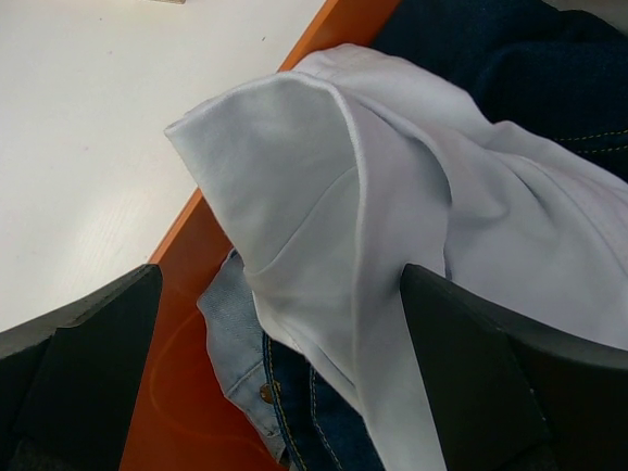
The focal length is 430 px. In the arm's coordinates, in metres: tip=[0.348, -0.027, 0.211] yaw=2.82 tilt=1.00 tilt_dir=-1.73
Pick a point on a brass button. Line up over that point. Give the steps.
Brass button: pixel (264, 391)
Going straight down, the gripper lands at: (288, 274)
Gap right in the picture: about -0.040 m
Gap up in the picture: about -0.071 m
Picture right, in the arm's axes = (cos(yaw), sin(yaw)) = (cos(2.82), sin(2.82)) = (-0.949, 0.316)
Picture up, in the arm's axes = (-sin(yaw), cos(yaw)) = (-0.316, -0.949)
Move = gap right * picture right + gap up * picture up = -0.040 * (-0.949, 0.316) + (-0.071) * (-0.316, -0.949) = (0.060, 0.055) m
New position = tip + move = (0.348, -0.027) + (0.060, 0.055) = (0.408, 0.028) m
Length of the move = sqrt(0.060^2 + 0.055^2) = 0.081 m
Already lined up (within 0.02 m)? 0.081 >= 0.02, so no
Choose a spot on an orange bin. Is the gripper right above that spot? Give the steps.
Orange bin: pixel (187, 431)
Going straight down, the gripper lands at: (288, 274)
Gap right in the picture: about -0.083 m
Gap up in the picture: about -0.093 m
Picture right, in the arm's axes = (cos(yaw), sin(yaw)) = (cos(2.82), sin(2.82)) = (-0.949, 0.316)
Picture up, in the arm's axes = (-sin(yaw), cos(yaw)) = (-0.316, -0.949)
Move = gap right * picture right + gap up * picture up = -0.083 * (-0.949, 0.316) + (-0.093) * (-0.316, -0.949) = (0.108, 0.062) m
New position = tip + move = (0.348, -0.027) + (0.108, 0.062) = (0.456, 0.035) m
Length of the move = sqrt(0.108^2 + 0.062^2) = 0.125 m
Lined up (within 0.02 m)? 0.125 >= 0.02, so no
